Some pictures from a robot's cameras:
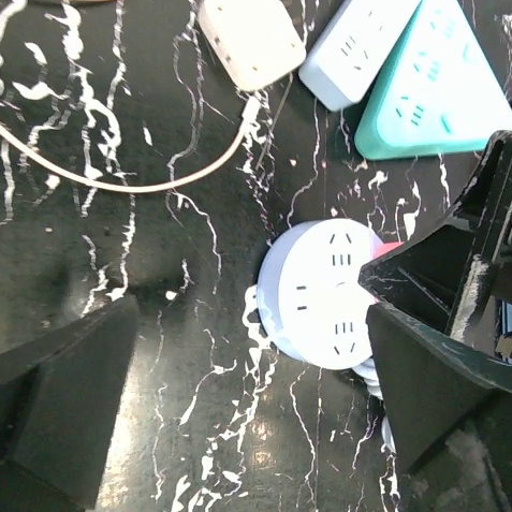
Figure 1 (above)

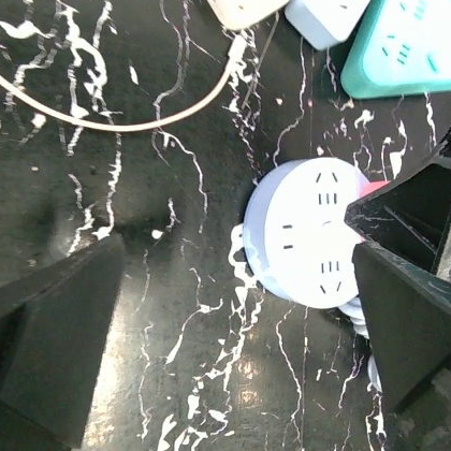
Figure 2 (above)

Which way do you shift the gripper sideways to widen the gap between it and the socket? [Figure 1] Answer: left
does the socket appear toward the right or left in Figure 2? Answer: right
